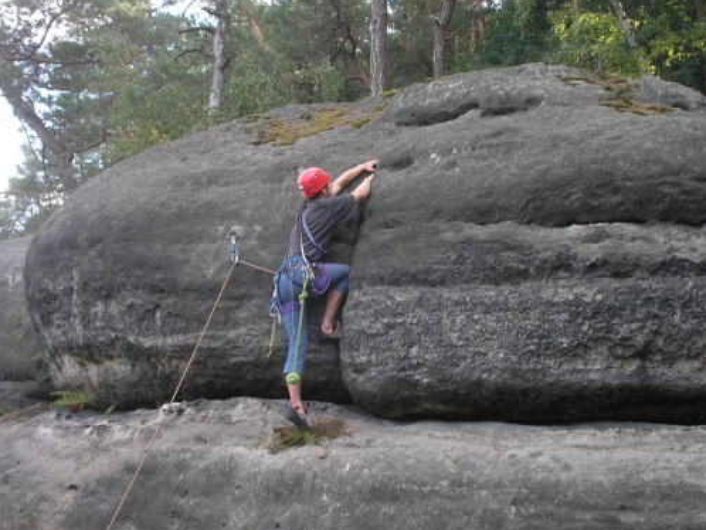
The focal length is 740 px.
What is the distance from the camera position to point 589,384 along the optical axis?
598cm

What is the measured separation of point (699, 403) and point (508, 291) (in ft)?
5.51

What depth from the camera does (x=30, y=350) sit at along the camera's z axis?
9.58 meters

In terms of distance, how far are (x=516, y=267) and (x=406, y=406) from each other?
155 centimetres

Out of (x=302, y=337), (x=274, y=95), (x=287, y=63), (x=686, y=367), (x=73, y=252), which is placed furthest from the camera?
(x=287, y=63)

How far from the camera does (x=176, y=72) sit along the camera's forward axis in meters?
19.3

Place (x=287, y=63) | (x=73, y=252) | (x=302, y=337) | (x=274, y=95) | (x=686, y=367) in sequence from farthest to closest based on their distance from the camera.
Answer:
(x=287, y=63) > (x=274, y=95) > (x=73, y=252) > (x=302, y=337) > (x=686, y=367)

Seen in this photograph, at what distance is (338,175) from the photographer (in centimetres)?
790

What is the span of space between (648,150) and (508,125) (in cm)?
137

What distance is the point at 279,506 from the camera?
603cm

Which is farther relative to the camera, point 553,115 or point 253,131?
point 253,131

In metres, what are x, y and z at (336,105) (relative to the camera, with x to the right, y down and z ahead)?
(-0.22, -2.10, 9.92)

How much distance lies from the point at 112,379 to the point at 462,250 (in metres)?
4.19

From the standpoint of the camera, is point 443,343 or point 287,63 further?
point 287,63

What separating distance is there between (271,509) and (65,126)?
28.0 m

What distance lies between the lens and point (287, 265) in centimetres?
710

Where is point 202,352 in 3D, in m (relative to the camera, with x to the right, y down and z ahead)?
(-1.54, 0.89, 7.51)

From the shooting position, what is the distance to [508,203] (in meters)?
6.58

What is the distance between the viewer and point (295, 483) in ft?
20.0

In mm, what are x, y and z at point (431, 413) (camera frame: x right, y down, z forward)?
(690, 1305, 6558)

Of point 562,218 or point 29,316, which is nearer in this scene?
point 562,218

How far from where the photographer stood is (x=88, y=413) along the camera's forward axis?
8.28 metres

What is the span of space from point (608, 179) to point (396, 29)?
67.8 feet
